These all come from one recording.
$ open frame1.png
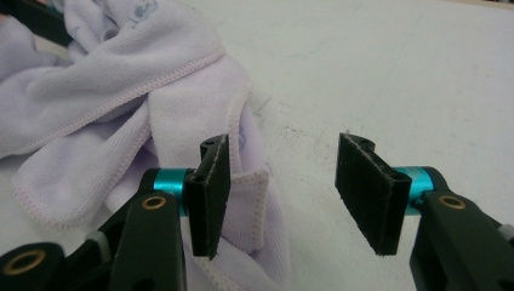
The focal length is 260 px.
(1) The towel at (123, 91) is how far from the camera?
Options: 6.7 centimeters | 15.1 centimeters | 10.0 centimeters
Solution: 15.1 centimeters
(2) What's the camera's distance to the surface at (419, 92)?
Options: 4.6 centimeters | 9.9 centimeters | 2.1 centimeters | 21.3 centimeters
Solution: 21.3 centimeters
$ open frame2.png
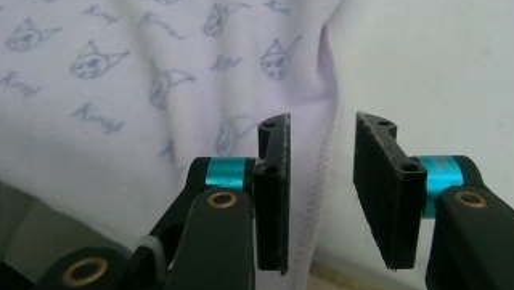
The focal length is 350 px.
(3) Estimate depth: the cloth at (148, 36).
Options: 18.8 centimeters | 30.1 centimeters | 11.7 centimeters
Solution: 18.8 centimeters
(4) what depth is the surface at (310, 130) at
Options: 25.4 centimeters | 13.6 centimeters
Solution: 13.6 centimeters
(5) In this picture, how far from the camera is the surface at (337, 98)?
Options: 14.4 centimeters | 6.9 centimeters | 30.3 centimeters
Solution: 14.4 centimeters
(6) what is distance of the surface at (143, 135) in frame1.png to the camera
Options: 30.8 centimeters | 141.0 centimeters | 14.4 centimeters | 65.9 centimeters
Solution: 14.4 centimeters
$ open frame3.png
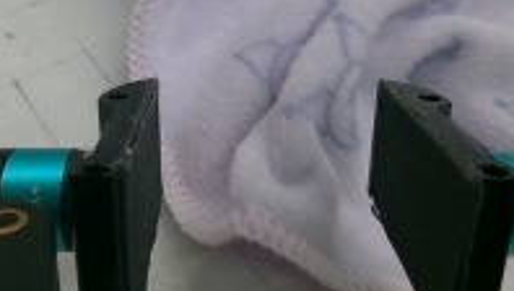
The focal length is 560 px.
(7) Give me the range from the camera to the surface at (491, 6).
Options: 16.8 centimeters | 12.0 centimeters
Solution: 16.8 centimeters
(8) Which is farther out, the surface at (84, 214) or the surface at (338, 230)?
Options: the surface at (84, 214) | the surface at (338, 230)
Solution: the surface at (338, 230)
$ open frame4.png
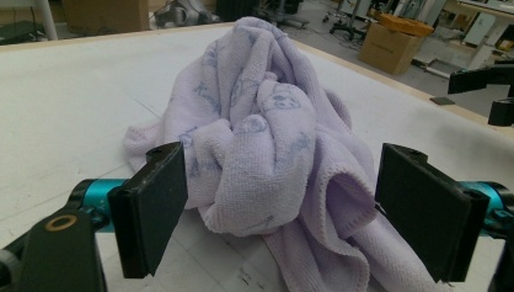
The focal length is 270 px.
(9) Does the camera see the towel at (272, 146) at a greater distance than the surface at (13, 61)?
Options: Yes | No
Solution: No
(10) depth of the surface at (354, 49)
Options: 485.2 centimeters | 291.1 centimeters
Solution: 291.1 centimeters
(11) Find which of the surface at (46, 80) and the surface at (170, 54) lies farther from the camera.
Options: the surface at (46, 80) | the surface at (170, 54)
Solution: the surface at (170, 54)
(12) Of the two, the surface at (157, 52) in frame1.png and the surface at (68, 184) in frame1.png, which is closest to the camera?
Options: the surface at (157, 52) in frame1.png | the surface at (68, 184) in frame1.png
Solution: the surface at (68, 184) in frame1.png
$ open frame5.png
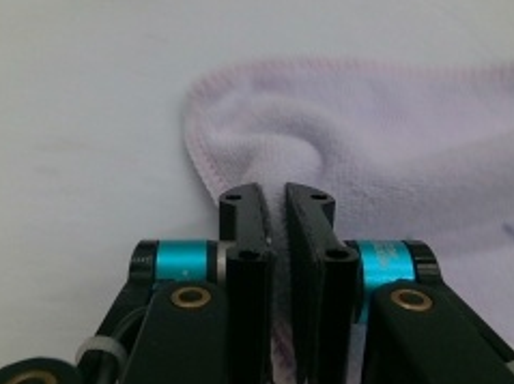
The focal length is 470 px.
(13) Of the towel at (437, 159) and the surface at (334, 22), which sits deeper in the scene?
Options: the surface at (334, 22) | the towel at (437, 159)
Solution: the surface at (334, 22)
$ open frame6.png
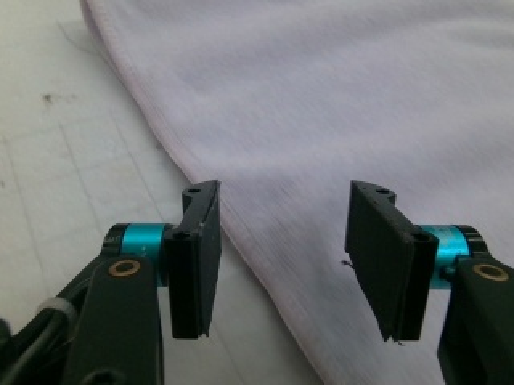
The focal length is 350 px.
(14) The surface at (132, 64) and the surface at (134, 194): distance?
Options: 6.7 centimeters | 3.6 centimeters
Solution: 6.7 centimeters
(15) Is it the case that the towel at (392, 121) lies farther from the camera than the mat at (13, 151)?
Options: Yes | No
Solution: Yes
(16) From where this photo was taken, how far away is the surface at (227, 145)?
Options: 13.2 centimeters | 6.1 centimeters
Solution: 13.2 centimeters
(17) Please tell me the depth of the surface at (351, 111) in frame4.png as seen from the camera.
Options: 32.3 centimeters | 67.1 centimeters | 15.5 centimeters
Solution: 32.3 centimeters
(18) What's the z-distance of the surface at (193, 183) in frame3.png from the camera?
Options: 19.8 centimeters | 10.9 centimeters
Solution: 10.9 centimeters
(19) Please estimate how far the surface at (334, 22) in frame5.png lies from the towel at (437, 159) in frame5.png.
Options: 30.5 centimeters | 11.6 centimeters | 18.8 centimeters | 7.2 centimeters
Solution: 7.2 centimeters
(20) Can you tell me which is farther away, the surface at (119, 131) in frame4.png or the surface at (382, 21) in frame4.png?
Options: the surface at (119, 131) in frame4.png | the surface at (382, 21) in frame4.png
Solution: the surface at (382, 21) in frame4.png
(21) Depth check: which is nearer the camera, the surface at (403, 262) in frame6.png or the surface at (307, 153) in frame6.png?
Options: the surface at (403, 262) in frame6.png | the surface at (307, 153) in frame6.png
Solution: the surface at (403, 262) in frame6.png
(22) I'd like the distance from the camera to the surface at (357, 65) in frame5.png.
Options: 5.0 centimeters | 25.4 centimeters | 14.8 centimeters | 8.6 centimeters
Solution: 14.8 centimeters
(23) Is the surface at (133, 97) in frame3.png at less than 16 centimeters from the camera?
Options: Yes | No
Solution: Yes
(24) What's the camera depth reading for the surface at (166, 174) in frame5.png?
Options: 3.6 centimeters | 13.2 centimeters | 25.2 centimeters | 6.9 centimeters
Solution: 13.2 centimeters
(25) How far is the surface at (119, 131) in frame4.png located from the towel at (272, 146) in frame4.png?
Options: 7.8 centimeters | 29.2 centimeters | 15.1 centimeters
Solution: 15.1 centimeters
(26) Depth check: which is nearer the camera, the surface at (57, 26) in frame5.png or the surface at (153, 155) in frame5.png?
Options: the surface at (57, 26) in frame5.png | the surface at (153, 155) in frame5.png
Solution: the surface at (153, 155) in frame5.png
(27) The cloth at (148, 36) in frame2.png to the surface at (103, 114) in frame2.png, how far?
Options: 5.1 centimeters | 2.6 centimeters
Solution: 5.1 centimeters
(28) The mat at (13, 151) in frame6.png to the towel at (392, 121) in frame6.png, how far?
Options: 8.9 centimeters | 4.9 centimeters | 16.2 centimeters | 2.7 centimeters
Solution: 16.2 centimeters
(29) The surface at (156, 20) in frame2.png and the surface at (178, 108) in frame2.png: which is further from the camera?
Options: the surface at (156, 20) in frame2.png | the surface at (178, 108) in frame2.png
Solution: the surface at (156, 20) in frame2.png
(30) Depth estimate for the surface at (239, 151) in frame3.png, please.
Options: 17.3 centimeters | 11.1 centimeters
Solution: 11.1 centimeters
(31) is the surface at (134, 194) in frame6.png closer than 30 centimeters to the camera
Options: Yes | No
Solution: Yes
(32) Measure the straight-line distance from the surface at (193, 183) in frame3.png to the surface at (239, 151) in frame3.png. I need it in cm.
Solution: 1.1 centimeters
